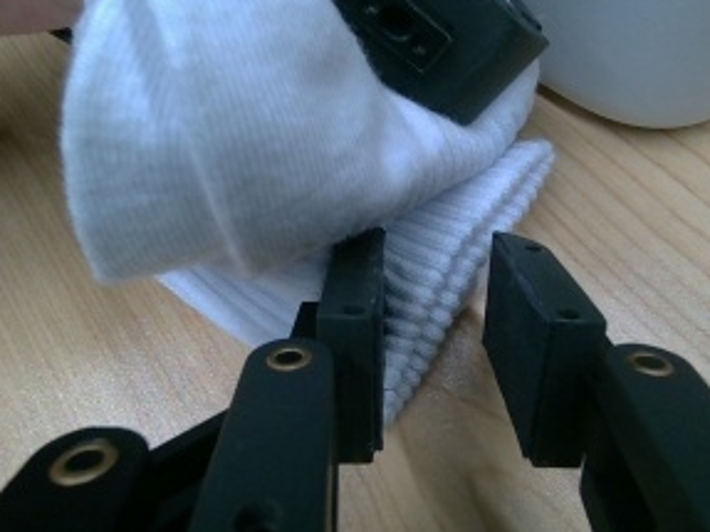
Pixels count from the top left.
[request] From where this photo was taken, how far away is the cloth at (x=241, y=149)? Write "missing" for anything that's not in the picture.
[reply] ~8cm
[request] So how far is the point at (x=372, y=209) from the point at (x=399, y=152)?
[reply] ~1cm
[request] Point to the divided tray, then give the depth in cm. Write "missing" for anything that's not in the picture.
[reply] missing
